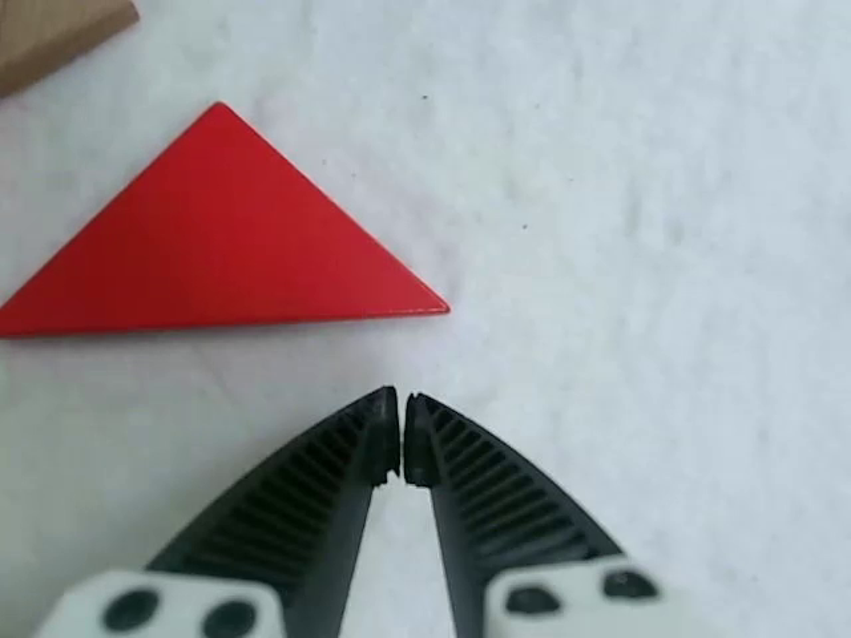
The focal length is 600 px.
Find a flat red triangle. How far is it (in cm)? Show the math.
Location: (221, 239)
Edge pixels: (212, 105), (224, 326)
Apparent span = sqrt((224 - 212)^2 + (326 - 105)^2) = 221 px
Real span: about 4.9 cm
Distance from the camera = focal length * real span / apparent span = 600 * 4.9 / 221 = 13.3 cm
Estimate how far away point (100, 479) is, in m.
0.127
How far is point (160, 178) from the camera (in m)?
0.129
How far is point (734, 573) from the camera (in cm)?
14.8
